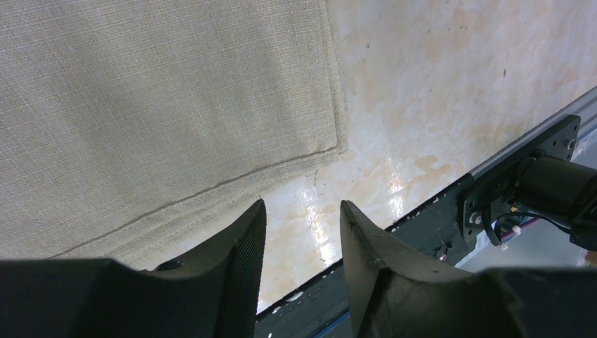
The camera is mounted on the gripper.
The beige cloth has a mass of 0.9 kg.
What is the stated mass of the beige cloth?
The stated mass of the beige cloth is 0.9 kg.
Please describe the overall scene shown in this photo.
A beige woven cloth lies on a pale, blotchy tabletop, with light reflecting from the bare surface. A black rail runs diagonally along the edge of the table, with a black cylindrical device mounted near its right end. Two dark gripper fingers are visible at the bottom of the view.
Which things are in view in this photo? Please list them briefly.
Beige cloth, pale tabletop, black rail, black cylindrical device, two dark gripper fingers.
Robot self-check: advance 0.2 m in gripper direction; still short of the black base rail at pixel [493, 191]? Reply YES or NO.
NO.
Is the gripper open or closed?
It is open.
